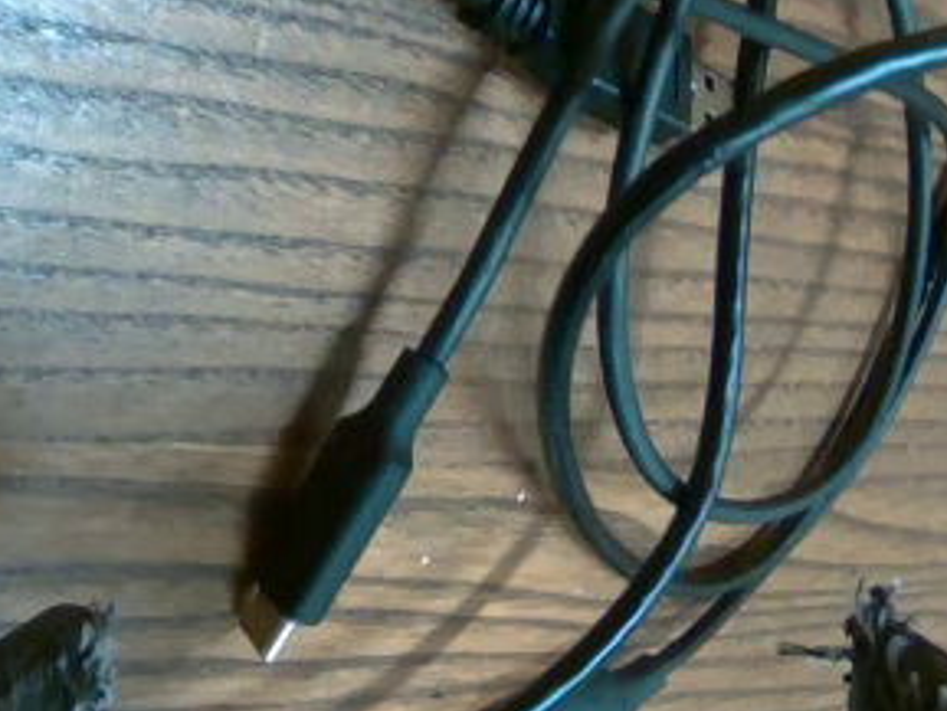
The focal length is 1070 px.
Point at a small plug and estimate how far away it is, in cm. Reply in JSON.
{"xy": [309, 548], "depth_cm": 12.8}
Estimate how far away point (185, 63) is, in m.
0.113
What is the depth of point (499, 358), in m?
0.155
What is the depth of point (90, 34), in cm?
10.6
